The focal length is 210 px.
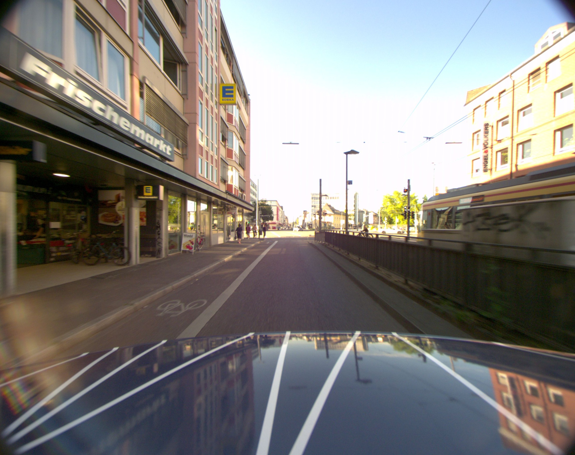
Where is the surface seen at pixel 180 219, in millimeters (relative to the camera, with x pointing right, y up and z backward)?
(-5309, 377, -10216)

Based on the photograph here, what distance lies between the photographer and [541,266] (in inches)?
75.7

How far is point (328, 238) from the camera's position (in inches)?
491

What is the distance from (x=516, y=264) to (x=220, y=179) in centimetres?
1641

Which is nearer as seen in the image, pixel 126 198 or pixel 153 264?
pixel 126 198

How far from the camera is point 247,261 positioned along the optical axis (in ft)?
31.8

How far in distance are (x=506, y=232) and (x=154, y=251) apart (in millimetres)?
10251

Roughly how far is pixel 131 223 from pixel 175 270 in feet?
7.11

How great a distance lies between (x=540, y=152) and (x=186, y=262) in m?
29.5

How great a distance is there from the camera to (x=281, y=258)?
1040 centimetres

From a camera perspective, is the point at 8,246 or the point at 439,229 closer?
the point at 8,246

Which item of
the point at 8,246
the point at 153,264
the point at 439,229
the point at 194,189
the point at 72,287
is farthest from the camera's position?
the point at 439,229

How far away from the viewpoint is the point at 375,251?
5.41m

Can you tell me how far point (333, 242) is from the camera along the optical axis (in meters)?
11.1

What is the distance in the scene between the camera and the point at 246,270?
776 cm

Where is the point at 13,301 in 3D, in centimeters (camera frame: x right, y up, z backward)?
(-557, -149, -420)

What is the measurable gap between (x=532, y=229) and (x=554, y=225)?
0.51 ft

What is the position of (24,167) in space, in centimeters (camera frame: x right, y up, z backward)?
(-451, 103, -355)

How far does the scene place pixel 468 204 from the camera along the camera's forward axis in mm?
9273

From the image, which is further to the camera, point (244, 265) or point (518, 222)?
point (244, 265)

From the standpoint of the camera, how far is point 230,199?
14.4 meters

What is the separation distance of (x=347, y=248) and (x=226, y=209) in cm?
1170

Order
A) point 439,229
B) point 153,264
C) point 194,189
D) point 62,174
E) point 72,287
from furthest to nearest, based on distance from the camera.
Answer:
point 439,229 > point 194,189 > point 153,264 > point 62,174 > point 72,287
